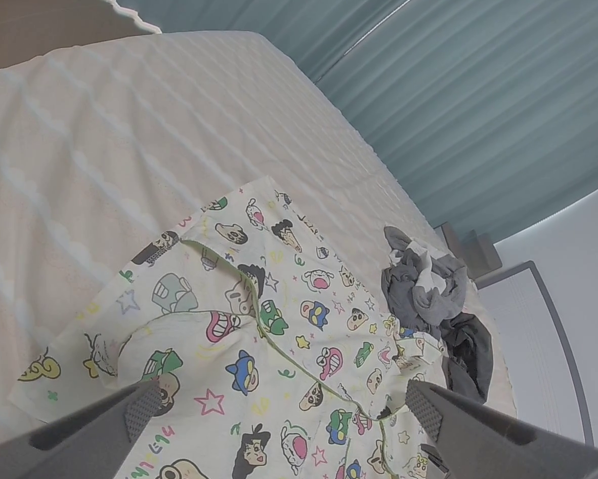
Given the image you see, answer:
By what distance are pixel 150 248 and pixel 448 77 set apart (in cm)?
151.8

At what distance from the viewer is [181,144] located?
0.35 m

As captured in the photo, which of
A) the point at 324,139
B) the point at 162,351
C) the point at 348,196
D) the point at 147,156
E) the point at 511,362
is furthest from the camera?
the point at 511,362

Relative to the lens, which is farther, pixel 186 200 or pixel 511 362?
pixel 511 362

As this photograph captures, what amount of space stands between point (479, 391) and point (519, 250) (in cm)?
143.9

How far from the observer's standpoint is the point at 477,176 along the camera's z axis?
1441 millimetres

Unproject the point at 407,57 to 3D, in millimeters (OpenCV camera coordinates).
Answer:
(540, -899, 1104)

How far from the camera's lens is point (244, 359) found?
9.33 inches

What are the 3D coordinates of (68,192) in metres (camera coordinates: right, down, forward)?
(-0.226, -0.050, 0.202)

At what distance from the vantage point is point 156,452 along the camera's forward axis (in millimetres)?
152

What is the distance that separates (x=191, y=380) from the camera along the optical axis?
20.8 centimetres

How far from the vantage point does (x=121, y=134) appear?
10.95 inches

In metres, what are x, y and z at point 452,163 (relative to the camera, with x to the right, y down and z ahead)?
(0.922, -0.459, 1.430)

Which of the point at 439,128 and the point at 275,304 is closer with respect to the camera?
the point at 275,304

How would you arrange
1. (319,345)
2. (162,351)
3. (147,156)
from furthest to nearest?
(319,345) > (147,156) > (162,351)

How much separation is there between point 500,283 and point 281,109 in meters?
1.73

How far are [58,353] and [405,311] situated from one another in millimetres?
585

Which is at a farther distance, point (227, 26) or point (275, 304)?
point (227, 26)

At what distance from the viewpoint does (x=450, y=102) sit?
3.944ft

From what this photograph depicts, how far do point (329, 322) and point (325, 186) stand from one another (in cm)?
33.5

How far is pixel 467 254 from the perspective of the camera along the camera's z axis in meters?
1.76

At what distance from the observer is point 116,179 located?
0.25 metres

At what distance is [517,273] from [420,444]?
1590 millimetres
